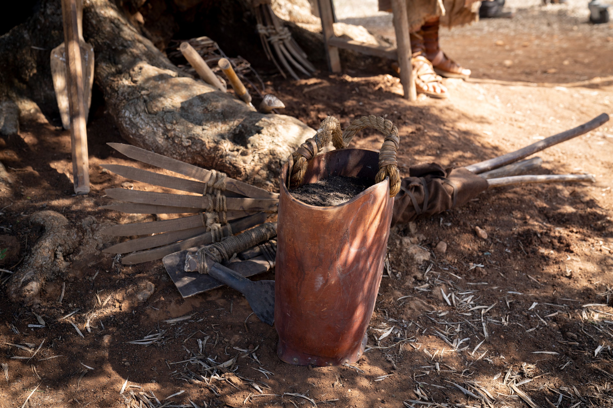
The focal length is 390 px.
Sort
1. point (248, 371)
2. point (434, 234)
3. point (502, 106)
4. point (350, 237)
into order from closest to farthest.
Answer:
1. point (350, 237)
2. point (248, 371)
3. point (434, 234)
4. point (502, 106)

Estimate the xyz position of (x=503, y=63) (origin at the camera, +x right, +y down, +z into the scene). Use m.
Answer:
(3.42, -2.44, 6.83)

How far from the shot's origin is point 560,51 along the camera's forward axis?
7.34 m

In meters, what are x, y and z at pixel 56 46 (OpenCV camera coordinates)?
(-2.27, -1.43, 3.57)

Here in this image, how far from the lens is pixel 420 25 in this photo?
4.76 metres

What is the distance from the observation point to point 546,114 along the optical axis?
478 cm

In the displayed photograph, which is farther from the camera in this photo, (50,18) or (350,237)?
(50,18)

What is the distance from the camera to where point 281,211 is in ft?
5.61

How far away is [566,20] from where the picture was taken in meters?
9.44

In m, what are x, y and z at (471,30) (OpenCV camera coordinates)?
(4.14, -4.36, 9.84)

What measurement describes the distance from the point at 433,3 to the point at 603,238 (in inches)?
123

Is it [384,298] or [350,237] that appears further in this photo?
[384,298]

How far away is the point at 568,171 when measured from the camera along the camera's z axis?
3.75 m

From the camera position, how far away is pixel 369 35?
5.72m

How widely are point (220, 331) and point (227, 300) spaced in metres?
0.22

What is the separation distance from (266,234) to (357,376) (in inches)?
41.2

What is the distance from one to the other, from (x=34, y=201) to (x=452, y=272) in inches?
117

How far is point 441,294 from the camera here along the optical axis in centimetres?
254

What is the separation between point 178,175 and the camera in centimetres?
322

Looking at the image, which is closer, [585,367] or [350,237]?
[350,237]

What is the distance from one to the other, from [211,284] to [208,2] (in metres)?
4.33

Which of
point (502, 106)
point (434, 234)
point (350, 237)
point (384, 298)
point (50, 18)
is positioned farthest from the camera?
point (502, 106)

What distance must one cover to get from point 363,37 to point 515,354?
4.72 meters
